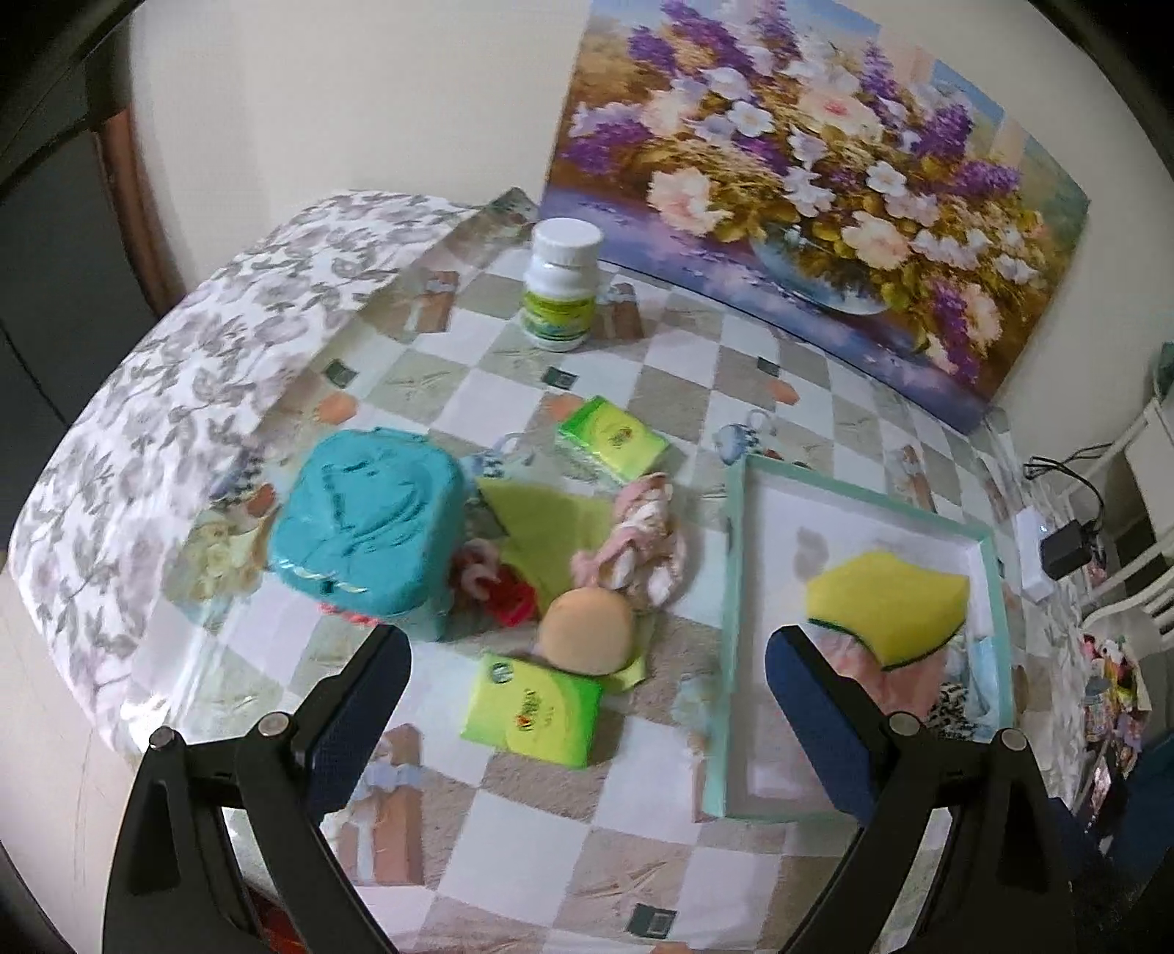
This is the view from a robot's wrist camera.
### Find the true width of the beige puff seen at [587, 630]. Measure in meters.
Approx. 0.050 m.

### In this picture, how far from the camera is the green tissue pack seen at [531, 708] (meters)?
Approx. 0.204 m.

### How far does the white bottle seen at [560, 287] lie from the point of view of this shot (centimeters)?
Approx. 30.4 cm.

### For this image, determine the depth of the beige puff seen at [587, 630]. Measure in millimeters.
Approx. 223 mm.

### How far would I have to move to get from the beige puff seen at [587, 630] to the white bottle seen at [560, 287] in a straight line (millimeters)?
Approx. 238 mm.

